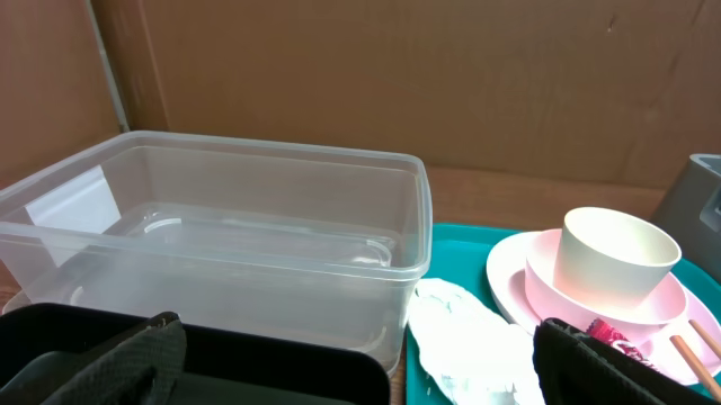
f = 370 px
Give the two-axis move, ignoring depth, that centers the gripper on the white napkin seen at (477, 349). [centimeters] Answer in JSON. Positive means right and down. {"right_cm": 8.4, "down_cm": 13.9}
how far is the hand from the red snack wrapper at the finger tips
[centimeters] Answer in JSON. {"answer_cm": 23.6}
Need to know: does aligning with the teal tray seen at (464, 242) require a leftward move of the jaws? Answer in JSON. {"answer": false}
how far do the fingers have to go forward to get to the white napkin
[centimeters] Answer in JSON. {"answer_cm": 12.0}
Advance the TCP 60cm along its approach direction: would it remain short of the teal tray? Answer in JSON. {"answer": false}
